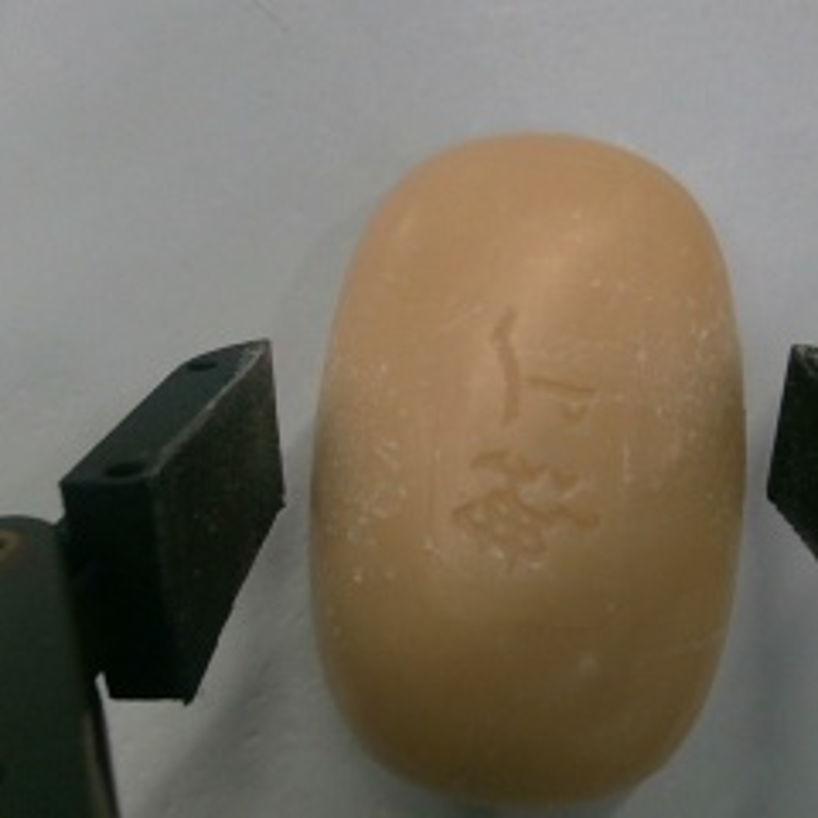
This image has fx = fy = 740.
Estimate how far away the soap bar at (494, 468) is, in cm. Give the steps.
Real size ≈ 5.1 cm
Edges: (315, 468), (741, 468)
Size in pixels = 741 - 315 = 426 px
Distance from the camera = focal length × real size / size in pixels = 740 × 5.1 / 426 = 8.9 cm
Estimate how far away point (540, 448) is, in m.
0.081
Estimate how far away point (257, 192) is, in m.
0.124
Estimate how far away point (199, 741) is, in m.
0.110
